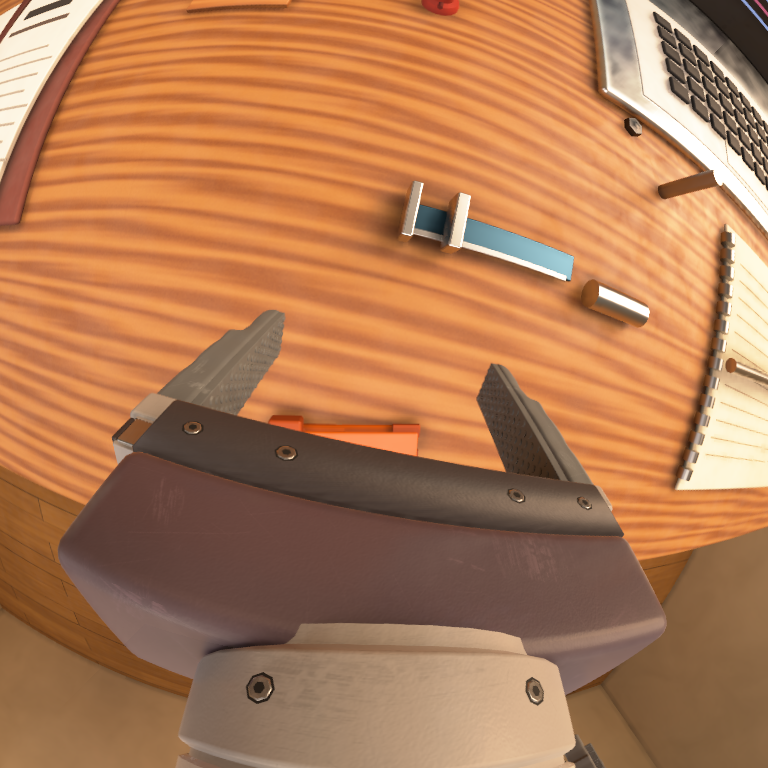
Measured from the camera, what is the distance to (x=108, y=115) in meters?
0.22

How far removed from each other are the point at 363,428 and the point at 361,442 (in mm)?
14

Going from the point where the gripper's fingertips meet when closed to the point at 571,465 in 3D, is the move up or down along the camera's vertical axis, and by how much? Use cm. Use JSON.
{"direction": "down", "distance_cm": 4.2}

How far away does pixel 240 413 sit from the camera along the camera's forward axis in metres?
0.31

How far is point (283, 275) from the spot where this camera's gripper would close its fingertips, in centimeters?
15.7

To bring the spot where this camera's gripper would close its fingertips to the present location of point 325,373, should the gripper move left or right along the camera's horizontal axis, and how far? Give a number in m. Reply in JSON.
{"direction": "left", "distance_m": 0.052}

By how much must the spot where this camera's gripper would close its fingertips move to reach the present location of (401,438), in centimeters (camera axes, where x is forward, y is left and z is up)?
(12.4, -1.5, -6.2)

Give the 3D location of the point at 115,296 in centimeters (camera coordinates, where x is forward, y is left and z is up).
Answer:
(27.0, 26.2, 8.6)

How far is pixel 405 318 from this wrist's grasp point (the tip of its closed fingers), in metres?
0.13

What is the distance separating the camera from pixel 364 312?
0.30m

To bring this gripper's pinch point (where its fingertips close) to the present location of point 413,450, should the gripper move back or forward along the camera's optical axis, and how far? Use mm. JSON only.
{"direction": "forward", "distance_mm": 128}

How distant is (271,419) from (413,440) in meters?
0.13

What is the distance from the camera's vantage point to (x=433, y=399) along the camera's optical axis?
32.5 cm

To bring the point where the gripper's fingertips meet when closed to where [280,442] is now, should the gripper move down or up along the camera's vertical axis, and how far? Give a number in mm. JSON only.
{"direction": "down", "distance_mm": 26}

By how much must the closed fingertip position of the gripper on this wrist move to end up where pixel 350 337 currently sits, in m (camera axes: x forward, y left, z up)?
(0.121, 0.030, 0.027)

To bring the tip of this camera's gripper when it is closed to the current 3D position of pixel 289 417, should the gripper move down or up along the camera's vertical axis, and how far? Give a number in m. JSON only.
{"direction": "down", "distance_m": 0.043}

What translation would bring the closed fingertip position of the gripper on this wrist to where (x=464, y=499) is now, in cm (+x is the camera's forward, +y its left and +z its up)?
(-11.7, -1.6, -3.7)

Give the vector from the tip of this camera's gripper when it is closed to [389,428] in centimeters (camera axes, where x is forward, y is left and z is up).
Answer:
(13.2, -0.4, -5.4)

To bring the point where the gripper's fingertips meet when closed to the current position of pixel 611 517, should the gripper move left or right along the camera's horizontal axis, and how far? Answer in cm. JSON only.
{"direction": "right", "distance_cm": 5.6}
